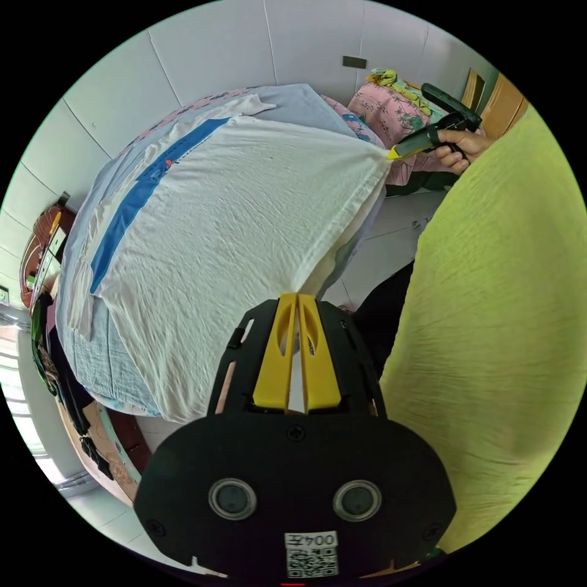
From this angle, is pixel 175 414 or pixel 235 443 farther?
pixel 175 414

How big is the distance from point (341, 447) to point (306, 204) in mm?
326

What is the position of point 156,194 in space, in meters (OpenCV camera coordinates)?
(-0.387, -0.287, 0.328)

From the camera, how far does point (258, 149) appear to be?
32.5 centimetres

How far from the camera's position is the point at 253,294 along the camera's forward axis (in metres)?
0.261

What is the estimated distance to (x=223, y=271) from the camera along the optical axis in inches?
10.71

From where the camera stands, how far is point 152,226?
12.09 inches

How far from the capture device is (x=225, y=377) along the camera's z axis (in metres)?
0.067

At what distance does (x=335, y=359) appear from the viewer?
7.6cm

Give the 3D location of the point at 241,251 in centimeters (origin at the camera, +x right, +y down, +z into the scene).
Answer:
(-9.2, -7.8, 27.6)

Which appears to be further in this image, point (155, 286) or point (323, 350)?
point (155, 286)

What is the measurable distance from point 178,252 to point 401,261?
4.631 feet

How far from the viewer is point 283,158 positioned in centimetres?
31.4

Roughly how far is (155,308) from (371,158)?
0.562m

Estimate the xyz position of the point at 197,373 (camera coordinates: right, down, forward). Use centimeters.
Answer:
(-16.2, 12.3, 24.1)

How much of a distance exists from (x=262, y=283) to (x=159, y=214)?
340mm

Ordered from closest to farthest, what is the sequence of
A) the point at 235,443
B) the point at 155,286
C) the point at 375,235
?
the point at 235,443 < the point at 155,286 < the point at 375,235

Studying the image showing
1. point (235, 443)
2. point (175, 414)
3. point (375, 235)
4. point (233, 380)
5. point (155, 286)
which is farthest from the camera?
point (375, 235)

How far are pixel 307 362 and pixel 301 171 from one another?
14.58 inches

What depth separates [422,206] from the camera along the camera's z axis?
1303 millimetres

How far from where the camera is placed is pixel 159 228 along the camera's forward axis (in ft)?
0.995

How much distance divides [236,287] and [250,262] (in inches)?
1.78

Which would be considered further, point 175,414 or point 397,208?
point 397,208
